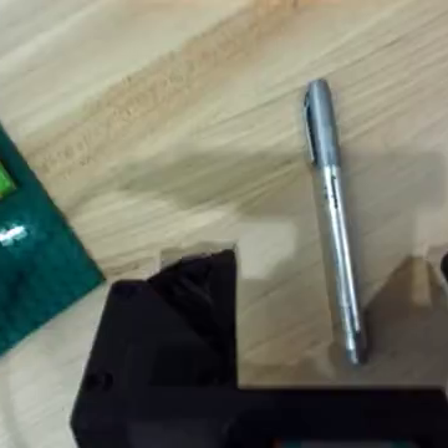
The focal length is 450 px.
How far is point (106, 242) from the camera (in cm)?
23.6
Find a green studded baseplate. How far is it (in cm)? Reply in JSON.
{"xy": [8, 285], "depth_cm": 23.3}
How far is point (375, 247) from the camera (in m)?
0.229
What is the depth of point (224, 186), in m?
0.235
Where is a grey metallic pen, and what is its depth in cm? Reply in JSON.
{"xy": [320, 118], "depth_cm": 22.5}
